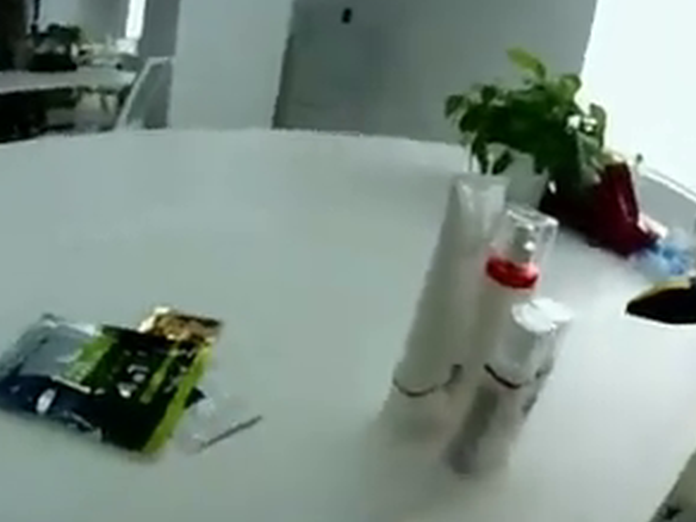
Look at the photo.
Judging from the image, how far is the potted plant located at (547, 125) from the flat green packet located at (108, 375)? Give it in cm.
93.9 centimetres

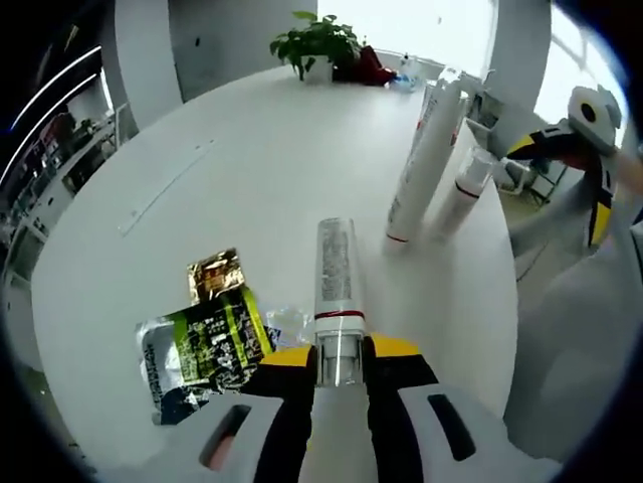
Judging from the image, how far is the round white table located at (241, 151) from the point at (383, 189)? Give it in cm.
26.4 centimetres

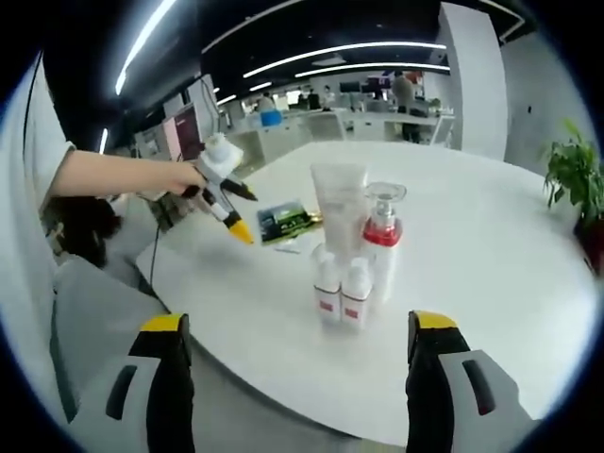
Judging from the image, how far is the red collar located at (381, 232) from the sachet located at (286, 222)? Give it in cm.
30.5 centimetres

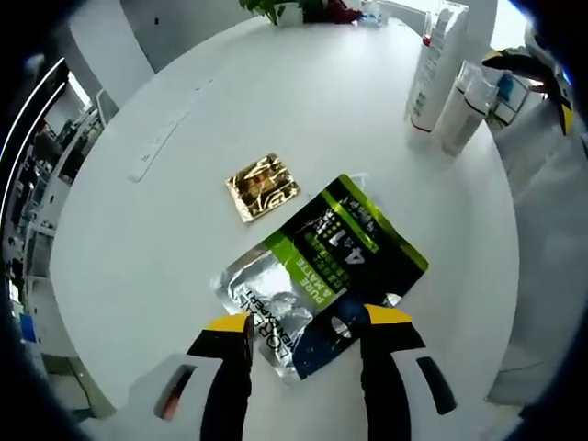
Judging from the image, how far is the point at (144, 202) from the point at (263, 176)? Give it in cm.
18.2 centimetres

